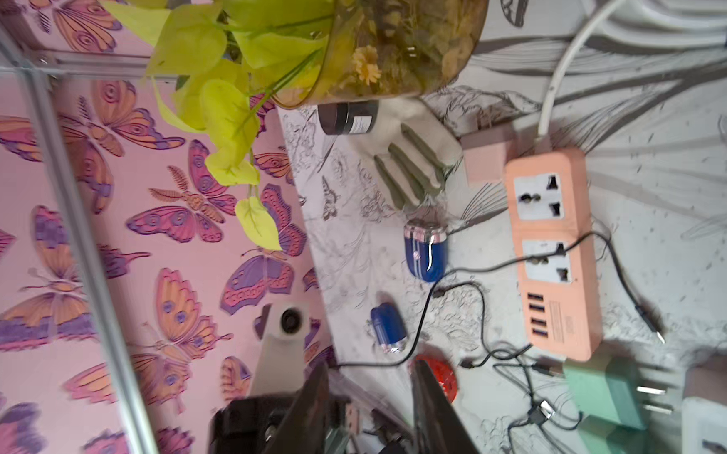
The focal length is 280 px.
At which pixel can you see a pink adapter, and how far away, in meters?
[486,159], 0.251 meters

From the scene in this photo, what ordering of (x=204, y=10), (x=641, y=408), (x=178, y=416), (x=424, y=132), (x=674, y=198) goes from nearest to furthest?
(x=204, y=10) < (x=674, y=198) < (x=641, y=408) < (x=424, y=132) < (x=178, y=416)

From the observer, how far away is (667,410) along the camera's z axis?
0.211 metres

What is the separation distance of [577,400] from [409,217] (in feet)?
0.792

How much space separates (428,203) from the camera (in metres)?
0.354

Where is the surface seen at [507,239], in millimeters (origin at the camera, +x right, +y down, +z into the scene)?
(146, 12, 282)

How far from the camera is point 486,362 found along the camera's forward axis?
34.0 cm

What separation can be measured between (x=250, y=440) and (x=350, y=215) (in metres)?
0.348

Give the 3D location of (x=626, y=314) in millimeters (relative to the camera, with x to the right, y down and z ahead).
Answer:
(207, 64, 219)

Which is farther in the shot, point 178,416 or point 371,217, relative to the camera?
point 178,416

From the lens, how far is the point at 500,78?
0.817 feet

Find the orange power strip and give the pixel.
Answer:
[546,250]

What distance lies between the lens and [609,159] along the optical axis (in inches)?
7.99

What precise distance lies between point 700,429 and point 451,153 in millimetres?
258

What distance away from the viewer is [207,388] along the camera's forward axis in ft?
2.085

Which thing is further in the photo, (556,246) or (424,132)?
(424,132)

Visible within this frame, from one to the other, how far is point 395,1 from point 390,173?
0.643 ft

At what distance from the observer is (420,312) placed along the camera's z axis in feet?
1.368

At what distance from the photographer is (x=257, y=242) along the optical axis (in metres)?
0.196

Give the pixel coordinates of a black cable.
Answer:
(483, 319)
